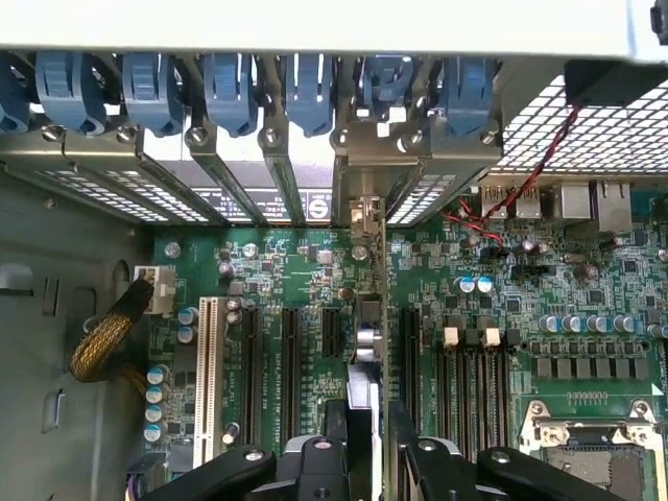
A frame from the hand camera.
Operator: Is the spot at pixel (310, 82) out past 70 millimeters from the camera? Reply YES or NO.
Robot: YES
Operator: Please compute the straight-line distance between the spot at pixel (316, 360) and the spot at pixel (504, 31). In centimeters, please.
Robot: About 17.5 centimeters.
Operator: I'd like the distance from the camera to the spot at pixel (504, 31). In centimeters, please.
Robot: It's about 7.4 centimeters away.
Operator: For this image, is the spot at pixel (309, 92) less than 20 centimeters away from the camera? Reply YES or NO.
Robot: YES
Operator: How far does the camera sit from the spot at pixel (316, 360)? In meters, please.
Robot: The depth is 0.215 meters.
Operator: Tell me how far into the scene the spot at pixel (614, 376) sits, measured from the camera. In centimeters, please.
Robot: The depth is 21.0 centimeters.
